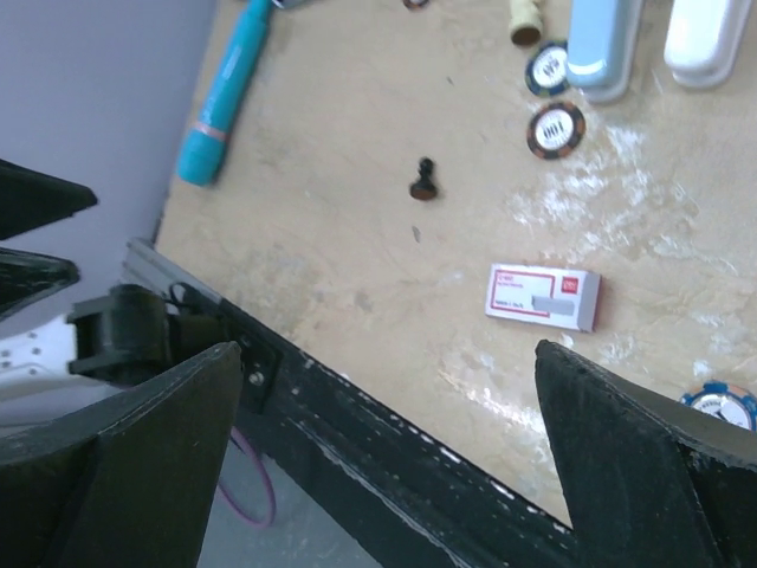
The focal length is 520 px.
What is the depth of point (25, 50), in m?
0.583
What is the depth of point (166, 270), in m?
0.677
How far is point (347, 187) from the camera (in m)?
0.475
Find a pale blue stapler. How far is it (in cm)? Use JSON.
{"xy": [603, 85], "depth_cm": 30.6}
